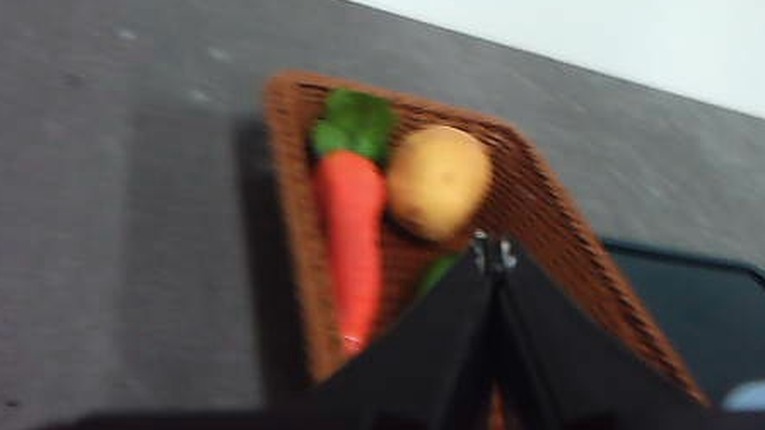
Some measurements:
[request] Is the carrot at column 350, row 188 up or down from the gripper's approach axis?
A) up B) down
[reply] B
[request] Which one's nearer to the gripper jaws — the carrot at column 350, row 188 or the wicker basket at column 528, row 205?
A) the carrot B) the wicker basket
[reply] A
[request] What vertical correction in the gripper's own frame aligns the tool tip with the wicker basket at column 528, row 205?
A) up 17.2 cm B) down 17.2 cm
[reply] B
